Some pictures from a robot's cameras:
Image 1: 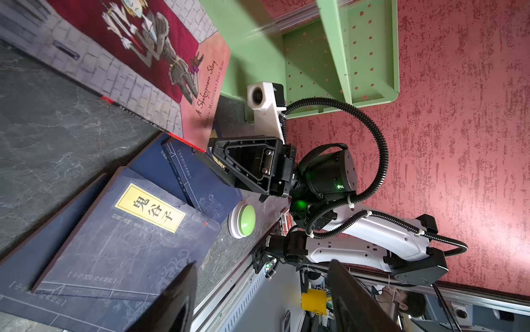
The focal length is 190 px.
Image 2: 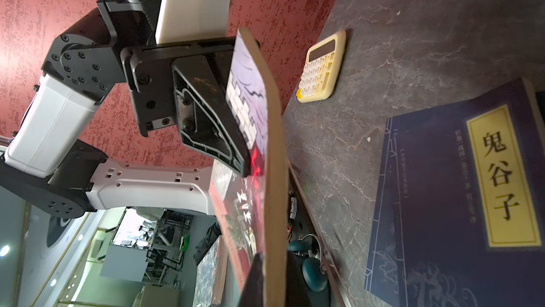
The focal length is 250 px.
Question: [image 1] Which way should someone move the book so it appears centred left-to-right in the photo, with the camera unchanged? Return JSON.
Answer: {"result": "right"}

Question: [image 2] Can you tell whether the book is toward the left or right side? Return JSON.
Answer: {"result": "right"}

